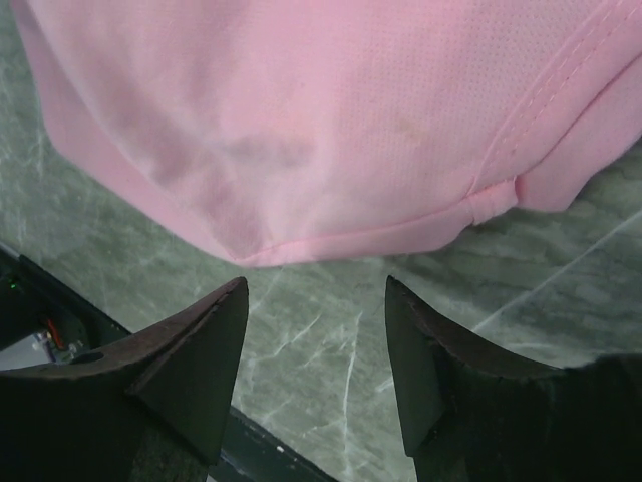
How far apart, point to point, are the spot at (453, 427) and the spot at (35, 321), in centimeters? 45.8
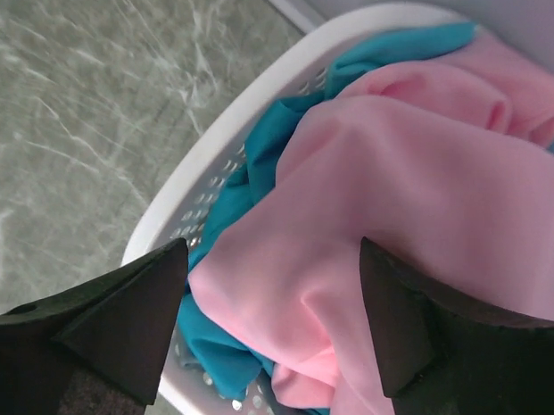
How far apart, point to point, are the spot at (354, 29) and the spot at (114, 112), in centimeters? 18.0
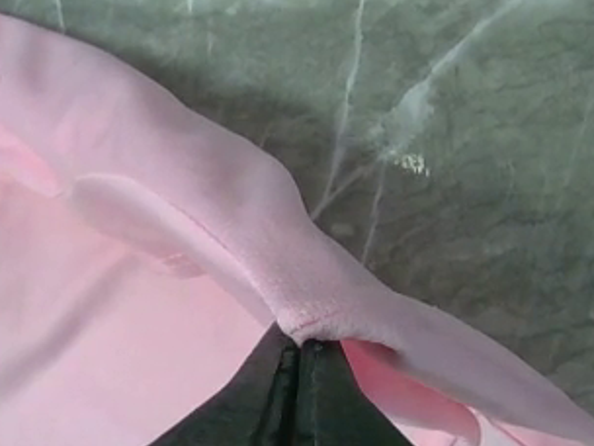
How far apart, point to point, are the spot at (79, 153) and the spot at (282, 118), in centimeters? 8.1
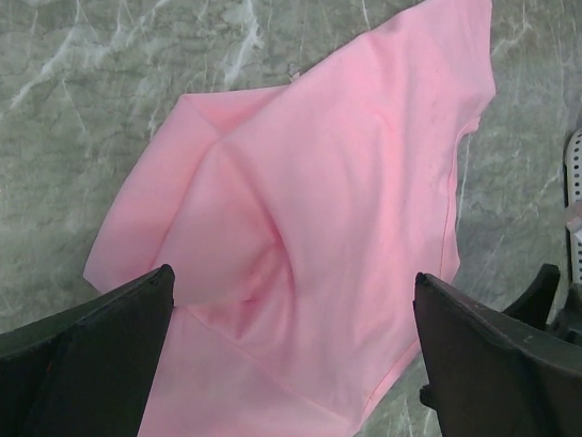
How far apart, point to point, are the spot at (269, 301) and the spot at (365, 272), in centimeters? 8.0
